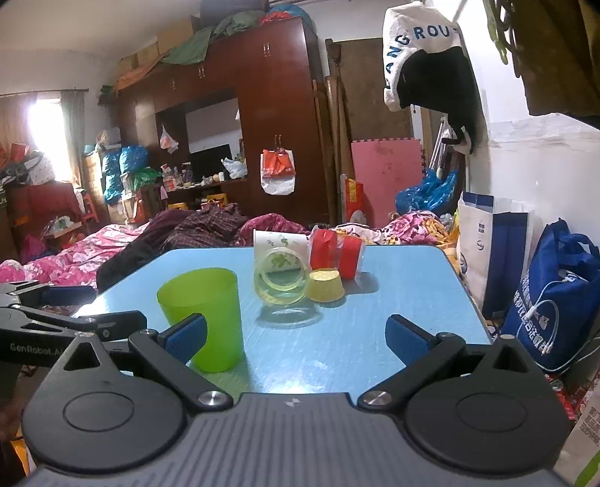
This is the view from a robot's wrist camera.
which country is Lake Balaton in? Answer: Lake Balaton is in Hungary.
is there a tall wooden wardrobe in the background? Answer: Yes, a dark reddish-brown wardrobe stands along the back of the room.
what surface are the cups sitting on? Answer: a light blue tabletop
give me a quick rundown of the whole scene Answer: A black gripper with blue fingertip pads reaches toward a table holding several cups. Behind it is a cluttered room with a bed, a big wooden wardrobe and a bright window. Bags and hanging clothes line the wall on the right.
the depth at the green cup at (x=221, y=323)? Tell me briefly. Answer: 0.220 m or so.
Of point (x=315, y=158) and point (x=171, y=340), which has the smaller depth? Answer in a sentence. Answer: Point (x=171, y=340) is nearer.
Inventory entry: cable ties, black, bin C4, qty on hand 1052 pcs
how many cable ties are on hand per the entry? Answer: 1052 pcs
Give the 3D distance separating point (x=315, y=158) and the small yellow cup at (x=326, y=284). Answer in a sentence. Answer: That's roughly 2.317 m.
